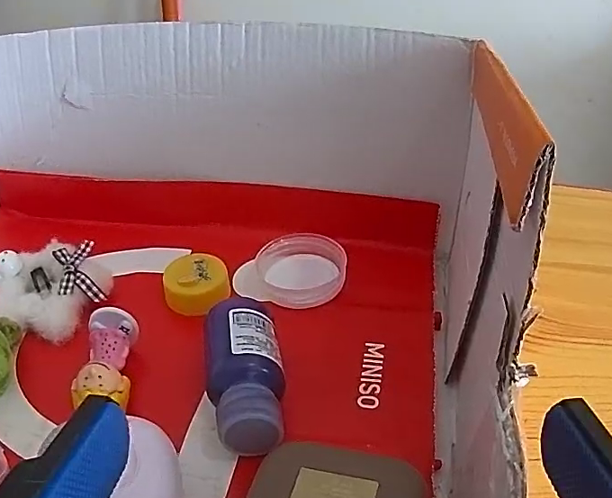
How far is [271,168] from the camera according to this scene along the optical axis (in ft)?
0.819

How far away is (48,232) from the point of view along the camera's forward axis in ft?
0.902

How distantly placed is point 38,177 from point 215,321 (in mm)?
156

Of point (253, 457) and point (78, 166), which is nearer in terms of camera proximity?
point (253, 457)

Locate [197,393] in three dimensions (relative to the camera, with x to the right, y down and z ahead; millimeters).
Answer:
(-39, 51, 190)

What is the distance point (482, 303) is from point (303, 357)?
0.074m

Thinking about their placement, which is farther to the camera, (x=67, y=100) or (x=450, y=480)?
(x=67, y=100)

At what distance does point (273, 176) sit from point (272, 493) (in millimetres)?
152

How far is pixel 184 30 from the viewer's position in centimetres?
22.2

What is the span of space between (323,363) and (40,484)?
13.4cm

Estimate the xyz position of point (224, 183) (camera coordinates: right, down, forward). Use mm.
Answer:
(-38, -31, 257)

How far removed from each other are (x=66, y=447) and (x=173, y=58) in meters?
0.186

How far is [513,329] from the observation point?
0.410 ft

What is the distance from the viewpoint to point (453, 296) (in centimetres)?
21.0

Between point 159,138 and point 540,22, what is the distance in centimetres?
92.8

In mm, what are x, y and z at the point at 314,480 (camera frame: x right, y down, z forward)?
(2, 60, 136)

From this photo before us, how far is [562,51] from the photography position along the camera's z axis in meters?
0.941

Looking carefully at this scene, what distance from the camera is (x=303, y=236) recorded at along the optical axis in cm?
25.1

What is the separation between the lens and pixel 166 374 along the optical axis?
0.197m

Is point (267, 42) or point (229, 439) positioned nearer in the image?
point (229, 439)

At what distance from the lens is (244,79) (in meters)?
0.229
